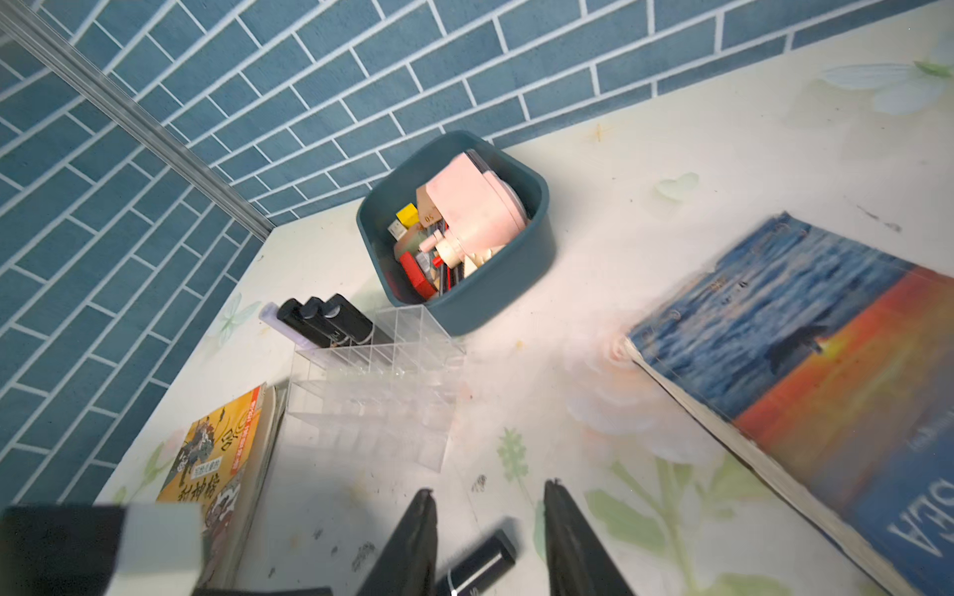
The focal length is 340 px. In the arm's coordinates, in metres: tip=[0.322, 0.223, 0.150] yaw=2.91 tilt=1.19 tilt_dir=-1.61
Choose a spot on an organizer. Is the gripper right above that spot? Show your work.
Organizer: pixel (372, 425)
Where the gripper would land: (590, 552)
Error right in the image: about -0.180 m
Error up in the image: about 0.096 m
Image right, in the arm's axes = (cos(yaw), sin(yaw)) = (cos(2.91), sin(2.91)) = (-0.973, 0.230)
Image up, in the arm's axes = (-sin(yaw), cos(yaw)) = (-0.230, -0.973)
Move = error right * image right + error up * image up = -0.180 * (-0.973, 0.230) + 0.096 * (-0.230, -0.973) = (0.153, -0.135) m
Target = tip + move = (0.322, 0.223) + (0.153, -0.135) = (0.475, 0.088) m
Distance to move = sqrt(0.153^2 + (-0.135)^2) = 0.204 m
Lined up (within 0.02 m)? 0.204 >= 0.02, so no
